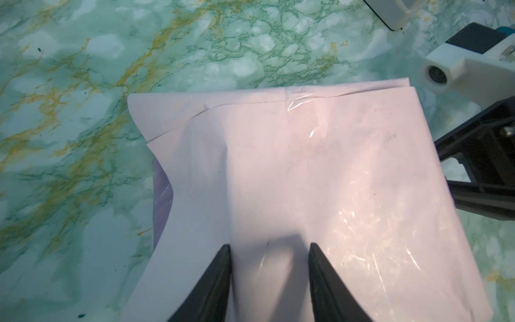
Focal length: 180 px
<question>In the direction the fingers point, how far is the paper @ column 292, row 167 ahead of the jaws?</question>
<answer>2.7 centimetres</answer>
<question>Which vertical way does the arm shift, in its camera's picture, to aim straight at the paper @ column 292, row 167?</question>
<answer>Up</answer>
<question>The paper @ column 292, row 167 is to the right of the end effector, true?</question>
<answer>Yes</answer>
